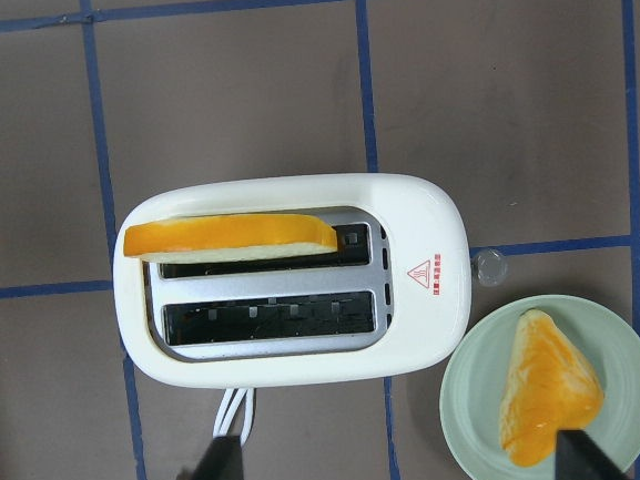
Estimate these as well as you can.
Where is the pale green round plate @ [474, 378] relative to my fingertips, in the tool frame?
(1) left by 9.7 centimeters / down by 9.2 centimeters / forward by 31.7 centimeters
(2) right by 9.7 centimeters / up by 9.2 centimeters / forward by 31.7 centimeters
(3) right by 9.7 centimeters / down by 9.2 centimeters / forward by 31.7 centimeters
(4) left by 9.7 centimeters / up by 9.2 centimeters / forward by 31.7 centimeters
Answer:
3
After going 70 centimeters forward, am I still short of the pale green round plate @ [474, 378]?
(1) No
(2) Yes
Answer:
1
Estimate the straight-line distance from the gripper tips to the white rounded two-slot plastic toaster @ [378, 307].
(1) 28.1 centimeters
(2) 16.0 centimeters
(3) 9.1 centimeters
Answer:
2
